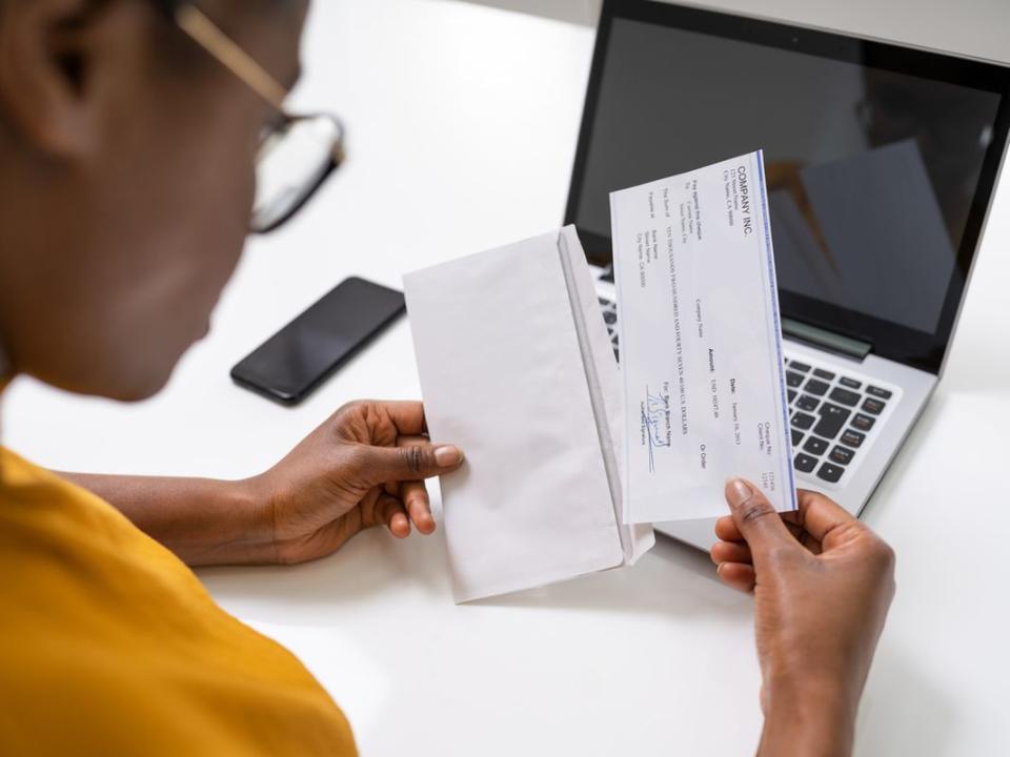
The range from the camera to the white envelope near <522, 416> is 40.3 inches.
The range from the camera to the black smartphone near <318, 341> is 48.7 inches.
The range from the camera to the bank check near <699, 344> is 37.3 inches.
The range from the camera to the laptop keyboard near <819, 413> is 42.2 inches.
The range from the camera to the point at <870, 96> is 42.6 inches.
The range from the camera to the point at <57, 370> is 29.7 inches.
